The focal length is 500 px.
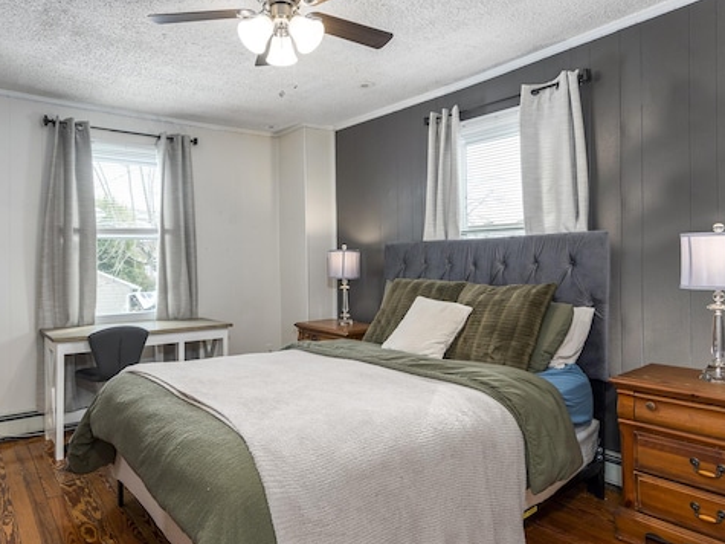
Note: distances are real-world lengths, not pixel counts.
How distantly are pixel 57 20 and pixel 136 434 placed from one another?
2202mm

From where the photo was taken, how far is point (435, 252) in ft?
12.2

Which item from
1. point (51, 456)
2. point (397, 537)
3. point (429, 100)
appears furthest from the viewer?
point (429, 100)

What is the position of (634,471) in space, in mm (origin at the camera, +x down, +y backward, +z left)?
(888, -2345, -1203)

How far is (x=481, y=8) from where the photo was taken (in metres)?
2.63

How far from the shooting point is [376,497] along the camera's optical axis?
154 cm

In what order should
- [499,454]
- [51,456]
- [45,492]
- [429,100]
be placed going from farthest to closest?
[429,100] → [51,456] → [45,492] → [499,454]

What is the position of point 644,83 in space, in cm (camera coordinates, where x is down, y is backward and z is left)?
(-100, -278, -149)

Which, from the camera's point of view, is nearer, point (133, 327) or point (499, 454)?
point (499, 454)

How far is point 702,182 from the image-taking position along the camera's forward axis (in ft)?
8.51

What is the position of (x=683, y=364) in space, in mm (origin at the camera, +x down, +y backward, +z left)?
(464, -2659, -1600)

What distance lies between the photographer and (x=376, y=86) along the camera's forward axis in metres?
3.77

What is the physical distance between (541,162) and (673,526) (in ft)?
6.52

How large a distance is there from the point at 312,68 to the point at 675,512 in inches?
123

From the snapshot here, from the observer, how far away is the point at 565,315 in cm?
280

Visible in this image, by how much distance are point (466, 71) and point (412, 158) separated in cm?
81

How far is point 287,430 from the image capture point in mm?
1625

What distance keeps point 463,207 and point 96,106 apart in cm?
305

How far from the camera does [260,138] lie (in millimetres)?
4998

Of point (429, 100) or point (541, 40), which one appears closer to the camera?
point (541, 40)

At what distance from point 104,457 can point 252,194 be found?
302 cm

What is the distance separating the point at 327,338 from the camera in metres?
4.04

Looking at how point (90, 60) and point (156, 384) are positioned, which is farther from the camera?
point (90, 60)
